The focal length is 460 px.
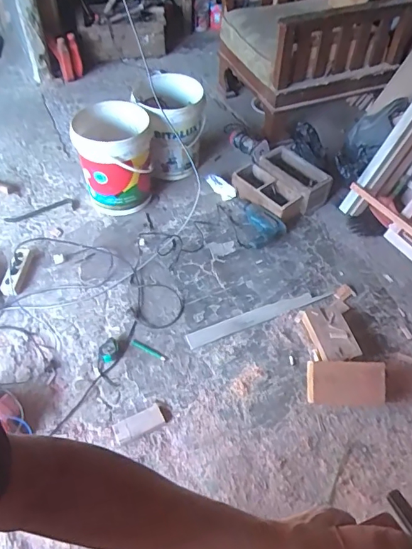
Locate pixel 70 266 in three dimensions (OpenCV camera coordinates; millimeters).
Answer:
(-518, -30, 1734)

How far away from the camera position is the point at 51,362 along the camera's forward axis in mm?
1495

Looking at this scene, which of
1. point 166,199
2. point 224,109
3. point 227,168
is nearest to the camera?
point 166,199

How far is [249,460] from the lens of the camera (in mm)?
1303

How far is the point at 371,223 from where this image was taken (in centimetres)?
189.1

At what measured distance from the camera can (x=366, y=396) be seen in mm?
1381

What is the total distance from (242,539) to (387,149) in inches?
64.75

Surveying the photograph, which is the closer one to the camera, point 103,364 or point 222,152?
point 103,364

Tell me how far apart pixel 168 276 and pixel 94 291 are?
279 millimetres

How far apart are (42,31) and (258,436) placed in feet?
6.70

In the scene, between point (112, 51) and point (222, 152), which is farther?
point (112, 51)

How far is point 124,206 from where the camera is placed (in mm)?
1876

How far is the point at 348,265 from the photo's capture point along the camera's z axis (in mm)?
1820

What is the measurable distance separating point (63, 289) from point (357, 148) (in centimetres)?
135.7

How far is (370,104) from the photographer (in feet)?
7.94

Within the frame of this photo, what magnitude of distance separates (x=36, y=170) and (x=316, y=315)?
1394 mm

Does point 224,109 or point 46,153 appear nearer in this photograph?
point 46,153

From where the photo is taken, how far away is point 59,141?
2.19m

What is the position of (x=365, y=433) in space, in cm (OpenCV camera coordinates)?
(47.1, 46.8, 135.7)

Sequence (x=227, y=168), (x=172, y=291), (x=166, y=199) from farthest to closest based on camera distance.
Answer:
(x=227, y=168)
(x=166, y=199)
(x=172, y=291)

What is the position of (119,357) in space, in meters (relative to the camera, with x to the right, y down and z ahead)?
(-0.283, 0.272, 1.487)

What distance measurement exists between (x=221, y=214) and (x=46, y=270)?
0.76m

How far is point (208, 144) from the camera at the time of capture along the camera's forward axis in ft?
7.81
